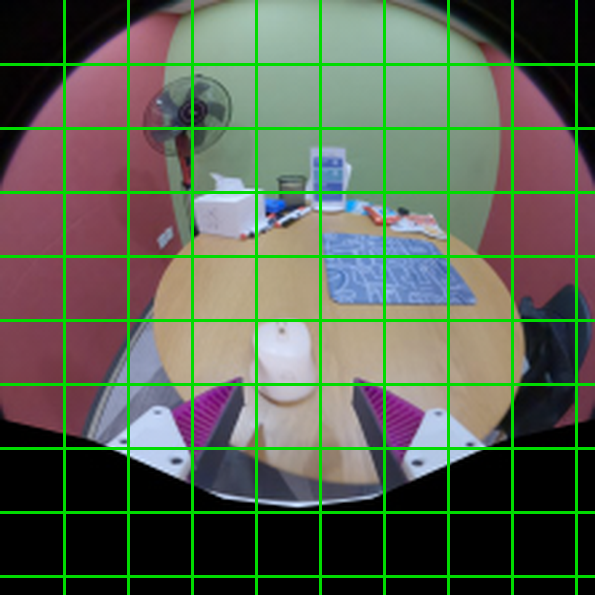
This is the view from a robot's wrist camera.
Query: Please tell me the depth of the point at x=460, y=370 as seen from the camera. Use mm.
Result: ~247 millimeters
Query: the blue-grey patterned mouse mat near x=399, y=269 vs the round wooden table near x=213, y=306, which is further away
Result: The blue-grey patterned mouse mat
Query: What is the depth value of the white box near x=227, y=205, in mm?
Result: ~476 millimeters
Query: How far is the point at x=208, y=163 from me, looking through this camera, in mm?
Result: ~1261 millimeters
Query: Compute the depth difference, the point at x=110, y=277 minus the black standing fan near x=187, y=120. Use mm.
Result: ~276 millimeters
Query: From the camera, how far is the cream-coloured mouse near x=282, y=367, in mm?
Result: ~224 millimeters
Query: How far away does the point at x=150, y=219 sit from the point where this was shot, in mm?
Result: ~1237 millimeters
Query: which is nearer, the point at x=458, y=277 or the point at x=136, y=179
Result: The point at x=458, y=277
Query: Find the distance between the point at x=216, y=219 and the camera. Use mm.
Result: ~512 millimeters
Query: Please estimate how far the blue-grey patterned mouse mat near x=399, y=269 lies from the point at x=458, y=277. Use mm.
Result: ~144 millimeters
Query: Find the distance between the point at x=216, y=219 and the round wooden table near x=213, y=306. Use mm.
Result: ~269 millimeters
